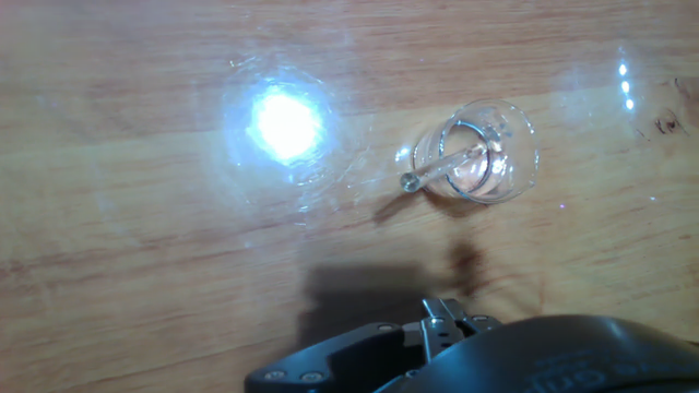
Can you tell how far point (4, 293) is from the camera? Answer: ~38.7 centimeters.
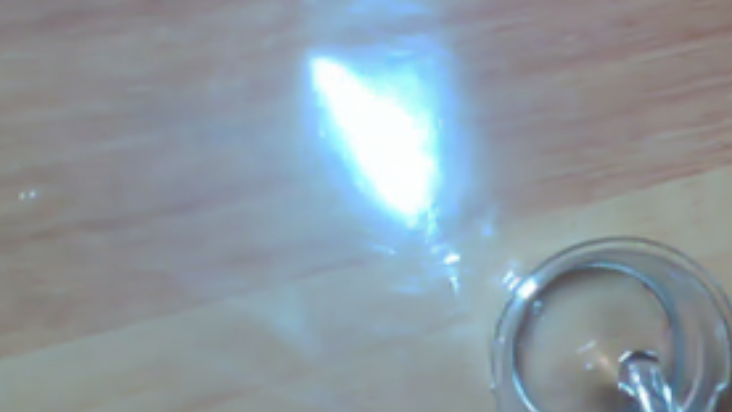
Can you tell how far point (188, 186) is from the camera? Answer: ~42.5 centimeters.
